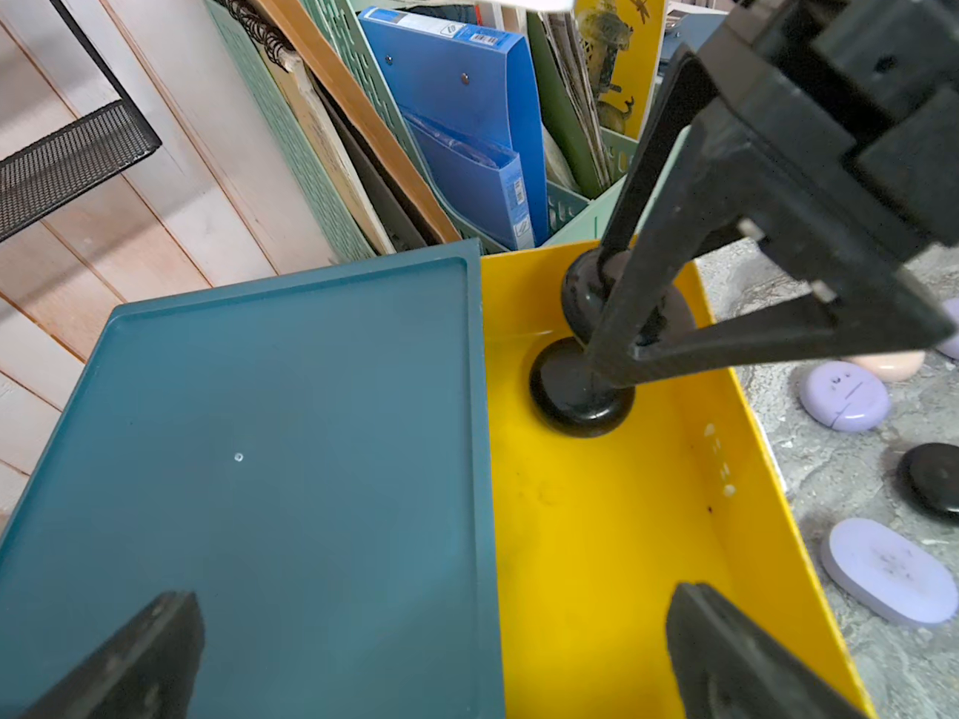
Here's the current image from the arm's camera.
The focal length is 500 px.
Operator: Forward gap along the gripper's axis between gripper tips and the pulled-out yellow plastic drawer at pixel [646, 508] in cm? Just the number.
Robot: 8.9
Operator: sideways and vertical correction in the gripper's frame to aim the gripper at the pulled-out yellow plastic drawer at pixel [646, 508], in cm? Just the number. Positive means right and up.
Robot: [8.8, -7.0]
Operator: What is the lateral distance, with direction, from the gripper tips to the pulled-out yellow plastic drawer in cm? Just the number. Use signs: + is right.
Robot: 8.8
